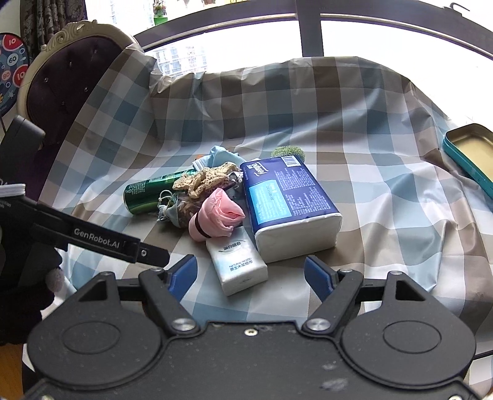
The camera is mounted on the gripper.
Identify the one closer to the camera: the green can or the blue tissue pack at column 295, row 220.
the blue tissue pack
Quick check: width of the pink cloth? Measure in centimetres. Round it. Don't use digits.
five centimetres
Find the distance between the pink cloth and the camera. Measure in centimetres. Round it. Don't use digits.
twenty-six centimetres
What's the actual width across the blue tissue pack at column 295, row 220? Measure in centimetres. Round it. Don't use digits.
ten centimetres
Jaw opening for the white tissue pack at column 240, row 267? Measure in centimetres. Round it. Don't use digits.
five centimetres
